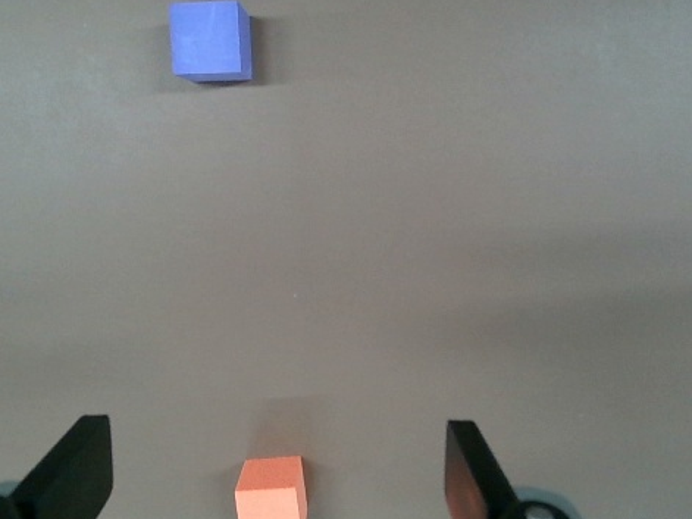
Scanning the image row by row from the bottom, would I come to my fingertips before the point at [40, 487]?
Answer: no
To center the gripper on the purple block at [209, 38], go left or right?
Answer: left
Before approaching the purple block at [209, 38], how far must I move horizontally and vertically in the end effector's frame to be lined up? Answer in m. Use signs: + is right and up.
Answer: [-0.081, 0.178]
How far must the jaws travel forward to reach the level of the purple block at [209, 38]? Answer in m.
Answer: 0.342
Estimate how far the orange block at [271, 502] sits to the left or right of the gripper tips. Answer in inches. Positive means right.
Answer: -1.3
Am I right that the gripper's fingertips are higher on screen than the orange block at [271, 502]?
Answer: yes
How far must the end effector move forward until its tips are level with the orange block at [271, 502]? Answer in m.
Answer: 0.354
